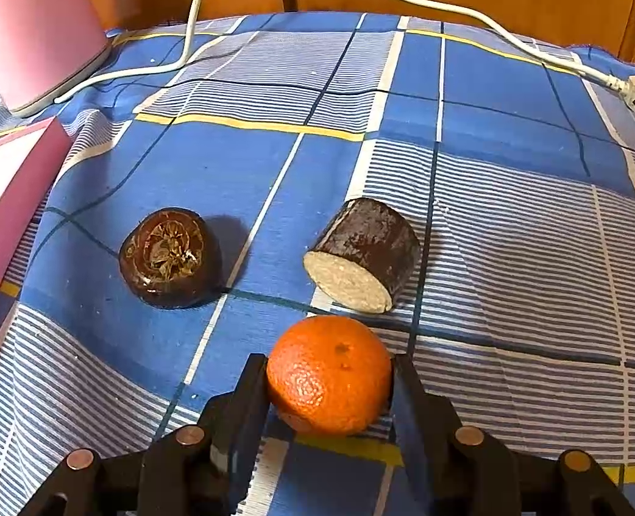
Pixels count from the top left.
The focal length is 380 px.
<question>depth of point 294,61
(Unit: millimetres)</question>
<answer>263mm</answer>
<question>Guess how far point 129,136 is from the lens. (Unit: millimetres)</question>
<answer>225mm</answer>
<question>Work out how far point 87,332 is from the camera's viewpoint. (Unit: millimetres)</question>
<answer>128mm</answer>
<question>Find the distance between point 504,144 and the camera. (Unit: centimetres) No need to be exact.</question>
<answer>19cm</answer>
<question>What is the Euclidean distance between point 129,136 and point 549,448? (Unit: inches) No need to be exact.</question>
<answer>11in</answer>
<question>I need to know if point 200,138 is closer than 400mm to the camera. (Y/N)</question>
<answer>Y</answer>
